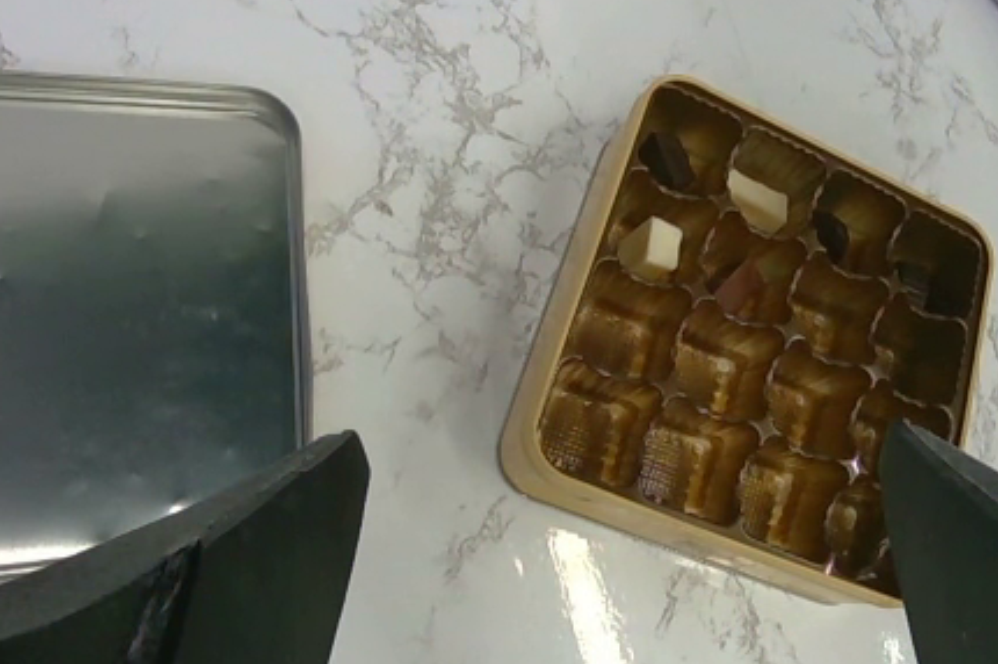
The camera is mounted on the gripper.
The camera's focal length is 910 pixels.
**Question:** how far left-right is the gold tray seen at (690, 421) relative to the hand
A rough figure will do. Answer in a sentence.
**Answer:** The left-right offset of the gold tray with respect to the end effector is 3 centimetres to the right.

**Question:** Along the gripper's forward direction, how far do the fingertips have left to the gold tray? A rough figure will do. Answer in a sentence.
**Answer:** Along where the gripper points, the separation between its tips and the gold tray is 14 centimetres.

